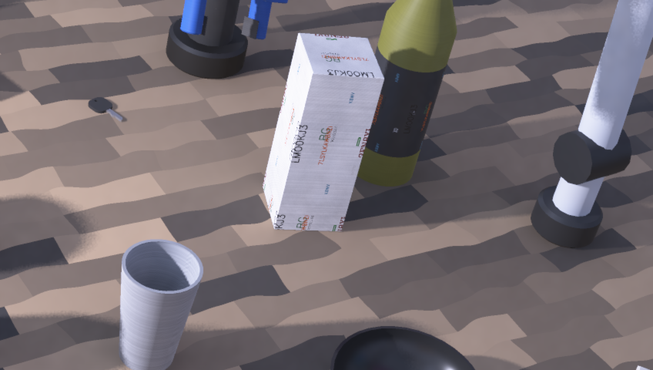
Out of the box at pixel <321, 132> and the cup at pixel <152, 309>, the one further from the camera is the box.
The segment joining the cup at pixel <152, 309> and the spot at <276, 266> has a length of 0.2 metres.
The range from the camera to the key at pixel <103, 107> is 1.5 metres.
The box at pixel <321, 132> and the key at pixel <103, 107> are 0.3 metres apart.
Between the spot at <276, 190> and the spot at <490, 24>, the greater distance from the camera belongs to the spot at <490, 24>.
